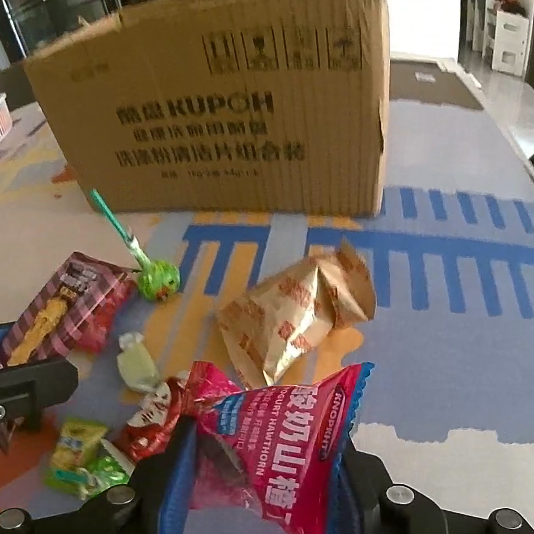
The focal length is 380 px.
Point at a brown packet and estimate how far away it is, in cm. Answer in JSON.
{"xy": [282, 318], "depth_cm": 16.5}
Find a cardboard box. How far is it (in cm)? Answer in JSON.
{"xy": [251, 94], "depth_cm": 18.1}
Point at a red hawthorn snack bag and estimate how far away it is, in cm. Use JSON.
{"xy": [271, 446], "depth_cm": 9.7}
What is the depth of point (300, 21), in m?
0.14
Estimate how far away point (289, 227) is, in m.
0.25
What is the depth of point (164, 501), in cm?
7.4
